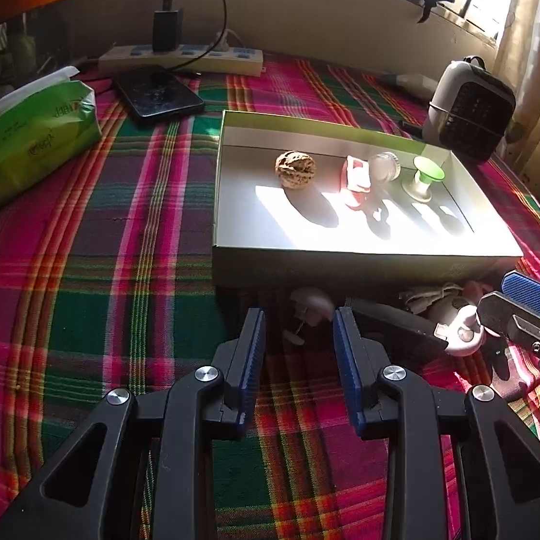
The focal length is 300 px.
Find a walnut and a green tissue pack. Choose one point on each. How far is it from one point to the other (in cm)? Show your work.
Walnut: pixel (294, 168), depth ≈ 21.2 cm
Green tissue pack: pixel (69, 131), depth ≈ 17.7 cm
Gap in the image plane ≈ 18.7 cm
Depth gap = 21.2 - 17.7 = 3.5 cm
Straight-line distance = √(gap in the image plane² + depth gap²) = √(18.7² + 3.5²) = 19.0 cm
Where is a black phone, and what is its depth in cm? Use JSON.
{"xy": [152, 94], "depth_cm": 27.5}
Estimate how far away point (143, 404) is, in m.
0.066
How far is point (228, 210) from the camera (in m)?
0.200
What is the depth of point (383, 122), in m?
0.366
